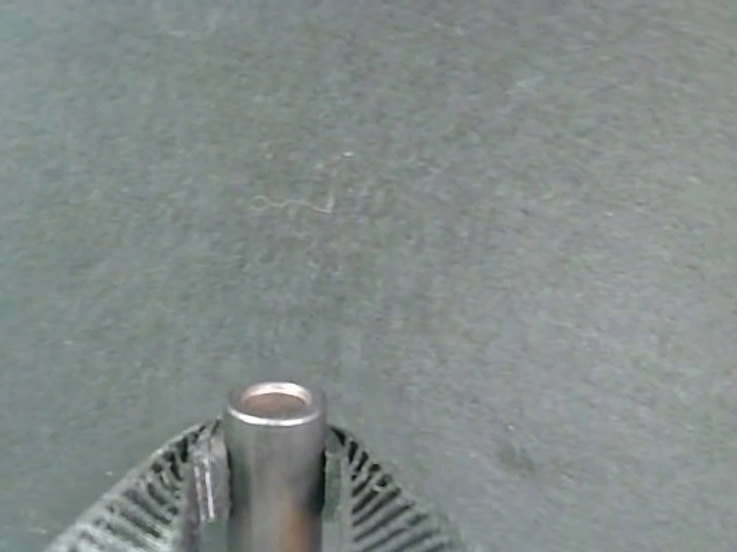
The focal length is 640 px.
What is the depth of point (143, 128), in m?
0.172
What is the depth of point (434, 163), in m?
0.168
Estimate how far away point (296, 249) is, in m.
0.166
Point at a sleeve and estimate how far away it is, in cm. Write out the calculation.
Pixel: (275, 496)
Edge pixels: (234, 488), (322, 481)
Size in pixels = sqrt((322 - 234)^2 + (488 - 481)^2) = 88 px
True size: about 1.7 cm
Distance from the camera = focal length * true size / size in pixels = 640 * 1.7 / 88 = 12.4 cm
